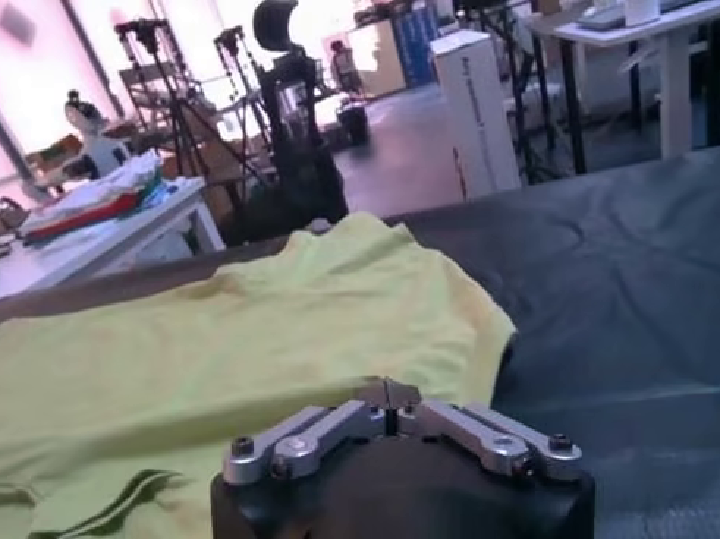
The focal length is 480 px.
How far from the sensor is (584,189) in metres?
0.416

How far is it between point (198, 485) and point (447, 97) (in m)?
0.942

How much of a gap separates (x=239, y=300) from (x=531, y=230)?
0.255m

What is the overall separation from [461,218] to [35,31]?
4816mm

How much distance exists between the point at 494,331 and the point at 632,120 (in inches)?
124.90

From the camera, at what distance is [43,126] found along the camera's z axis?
12.705 feet

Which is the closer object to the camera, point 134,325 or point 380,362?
point 380,362

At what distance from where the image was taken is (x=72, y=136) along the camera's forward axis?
13.052 feet

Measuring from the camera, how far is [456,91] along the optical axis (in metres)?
1.010

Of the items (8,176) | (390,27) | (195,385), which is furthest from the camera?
(390,27)

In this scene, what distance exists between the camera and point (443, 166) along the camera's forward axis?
3375mm

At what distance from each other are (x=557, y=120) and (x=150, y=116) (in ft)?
11.815

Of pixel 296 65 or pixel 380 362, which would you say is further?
pixel 296 65

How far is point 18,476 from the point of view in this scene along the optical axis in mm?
300

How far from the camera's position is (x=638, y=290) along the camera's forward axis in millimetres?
278

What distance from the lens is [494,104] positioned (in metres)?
1.016

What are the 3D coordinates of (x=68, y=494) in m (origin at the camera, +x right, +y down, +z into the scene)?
(-0.168, 0.129, 0.274)

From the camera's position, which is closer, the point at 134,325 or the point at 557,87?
the point at 134,325

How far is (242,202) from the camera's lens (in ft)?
6.229

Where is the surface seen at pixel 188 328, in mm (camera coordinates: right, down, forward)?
(-150, 52, 421)

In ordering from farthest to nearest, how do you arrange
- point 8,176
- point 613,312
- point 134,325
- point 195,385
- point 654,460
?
point 8,176
point 134,325
point 195,385
point 613,312
point 654,460

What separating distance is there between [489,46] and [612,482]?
962 mm

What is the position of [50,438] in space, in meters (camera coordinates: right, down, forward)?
(-0.206, 0.113, 0.318)
